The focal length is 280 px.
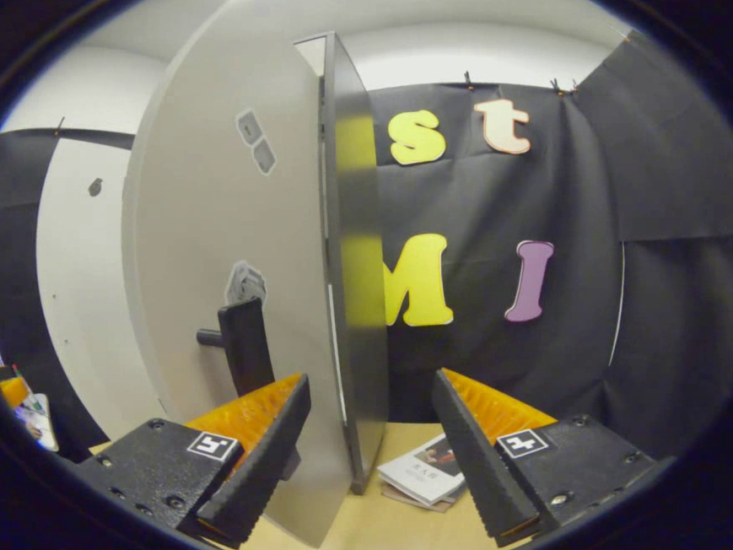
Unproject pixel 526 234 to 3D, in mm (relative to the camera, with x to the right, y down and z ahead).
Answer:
(496, -139, 717)

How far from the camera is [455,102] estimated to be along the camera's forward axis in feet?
2.518

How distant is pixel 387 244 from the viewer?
2.764ft

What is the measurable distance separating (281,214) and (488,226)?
0.699 meters

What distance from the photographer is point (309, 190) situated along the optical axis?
28.0 centimetres

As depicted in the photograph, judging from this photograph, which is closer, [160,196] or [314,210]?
[160,196]

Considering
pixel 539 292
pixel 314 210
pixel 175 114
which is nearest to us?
pixel 175 114

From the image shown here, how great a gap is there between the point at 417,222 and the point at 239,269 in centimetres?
71.5

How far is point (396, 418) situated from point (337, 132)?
1.022 m

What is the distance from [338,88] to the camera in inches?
12.18

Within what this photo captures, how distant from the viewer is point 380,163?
0.859m

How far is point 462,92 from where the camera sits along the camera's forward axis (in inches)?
29.81

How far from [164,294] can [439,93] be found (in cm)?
112.4

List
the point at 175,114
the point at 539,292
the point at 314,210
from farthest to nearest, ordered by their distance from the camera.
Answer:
the point at 539,292 → the point at 314,210 → the point at 175,114

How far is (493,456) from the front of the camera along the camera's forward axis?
0.063 meters

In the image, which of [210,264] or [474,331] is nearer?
[210,264]

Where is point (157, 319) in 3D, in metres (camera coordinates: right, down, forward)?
(-0.104, 0.025, 0.102)

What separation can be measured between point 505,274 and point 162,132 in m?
0.852

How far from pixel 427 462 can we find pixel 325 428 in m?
0.392

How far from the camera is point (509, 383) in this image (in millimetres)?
779

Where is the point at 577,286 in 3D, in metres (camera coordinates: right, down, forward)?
(0.682, 0.044, 0.671)

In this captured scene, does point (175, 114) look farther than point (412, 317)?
No

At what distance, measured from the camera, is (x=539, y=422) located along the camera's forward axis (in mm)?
76
